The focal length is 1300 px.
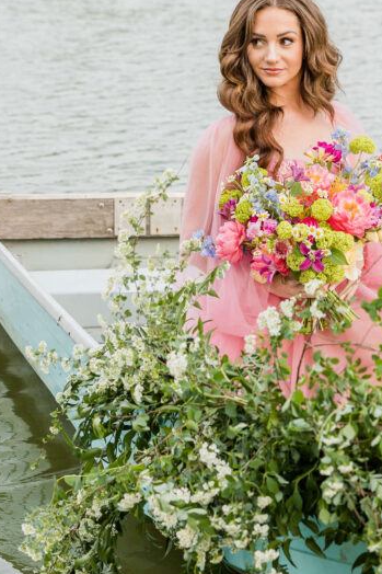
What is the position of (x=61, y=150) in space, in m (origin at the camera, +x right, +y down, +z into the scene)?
(-1.13, -1.19, 11.40)

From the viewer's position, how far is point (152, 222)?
7.18 metres

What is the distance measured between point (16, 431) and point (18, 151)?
18.8ft

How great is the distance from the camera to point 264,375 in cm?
341

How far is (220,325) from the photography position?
4.02 metres

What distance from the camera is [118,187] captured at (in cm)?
1013

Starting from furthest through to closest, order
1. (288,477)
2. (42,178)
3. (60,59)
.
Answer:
(60,59) → (42,178) → (288,477)

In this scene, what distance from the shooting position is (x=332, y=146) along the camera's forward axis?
3.94 metres

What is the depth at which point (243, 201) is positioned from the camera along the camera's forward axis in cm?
380

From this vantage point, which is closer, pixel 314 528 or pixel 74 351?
pixel 314 528

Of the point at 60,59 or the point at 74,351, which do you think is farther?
the point at 60,59

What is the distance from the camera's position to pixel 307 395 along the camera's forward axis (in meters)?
3.60

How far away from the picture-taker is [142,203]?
166 inches

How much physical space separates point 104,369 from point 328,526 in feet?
2.91

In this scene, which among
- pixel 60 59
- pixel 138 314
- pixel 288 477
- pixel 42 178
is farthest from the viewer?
pixel 60 59

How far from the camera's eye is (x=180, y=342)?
11.5 ft

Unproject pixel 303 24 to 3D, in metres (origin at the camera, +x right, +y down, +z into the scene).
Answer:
(0.36, -0.83, 4.12)

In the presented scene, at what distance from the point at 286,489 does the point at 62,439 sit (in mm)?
2685

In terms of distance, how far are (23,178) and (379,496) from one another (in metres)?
7.75

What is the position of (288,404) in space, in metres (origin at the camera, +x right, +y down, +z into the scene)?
(0.24, 0.29, 3.24)

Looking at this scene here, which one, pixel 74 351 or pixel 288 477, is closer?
pixel 288 477

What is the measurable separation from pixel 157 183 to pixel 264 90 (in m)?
0.47

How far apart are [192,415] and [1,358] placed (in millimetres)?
3589
